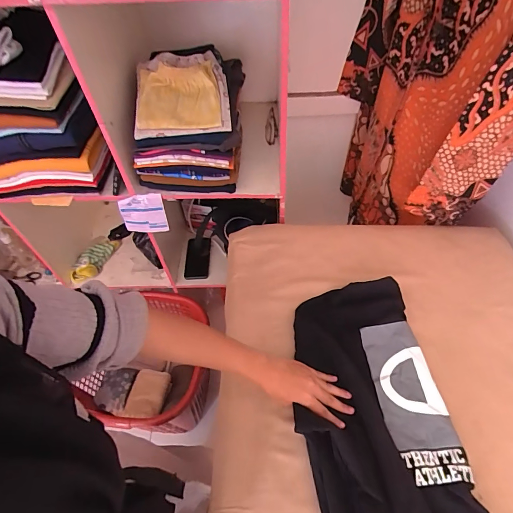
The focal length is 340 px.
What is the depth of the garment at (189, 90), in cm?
70.0
